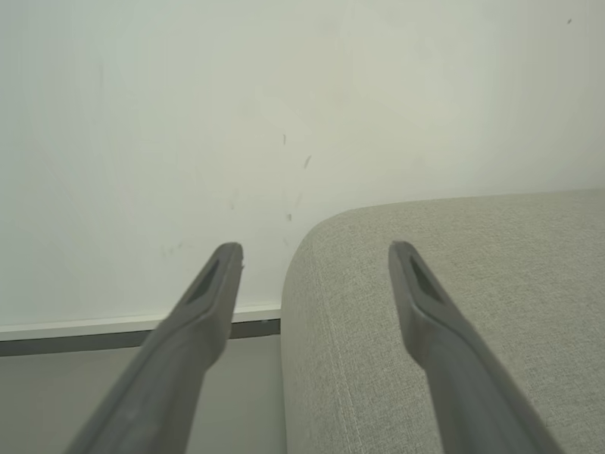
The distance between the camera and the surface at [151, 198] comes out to 56.8 centimetres.
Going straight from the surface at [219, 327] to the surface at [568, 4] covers 62.8 centimetres.
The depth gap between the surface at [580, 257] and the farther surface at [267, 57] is 18.9 centimetres.
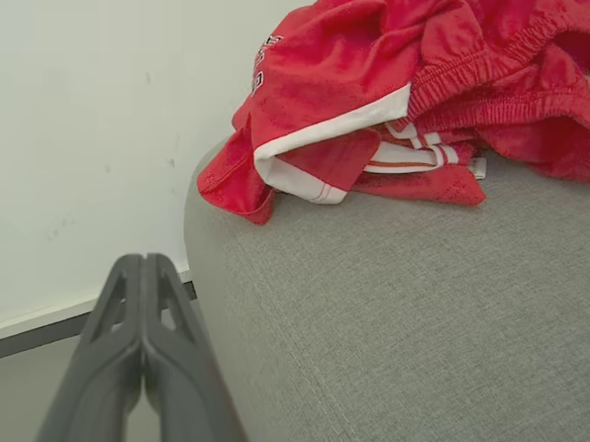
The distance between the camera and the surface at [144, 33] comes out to 58.1 centimetres.
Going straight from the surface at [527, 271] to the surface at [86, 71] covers 51.9 centimetres.
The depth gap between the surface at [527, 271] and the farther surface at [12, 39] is 23.8 centimetres.
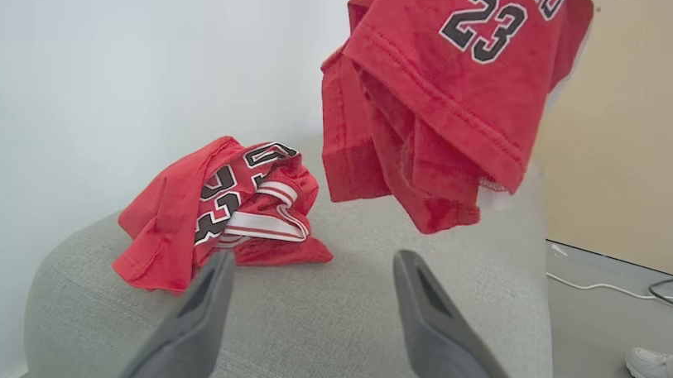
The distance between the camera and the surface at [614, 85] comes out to 139.3 centimetres.
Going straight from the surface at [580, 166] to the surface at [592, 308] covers 53.9 centimetres.
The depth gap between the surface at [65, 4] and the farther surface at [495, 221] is 10.6 centimetres.
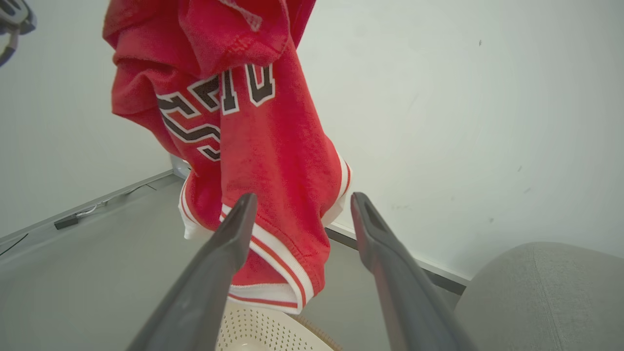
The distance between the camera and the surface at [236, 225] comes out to 9.2 centimetres.
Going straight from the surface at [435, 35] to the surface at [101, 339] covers 94.0 centimetres.
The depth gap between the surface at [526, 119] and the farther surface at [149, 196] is 54.3 centimetres.
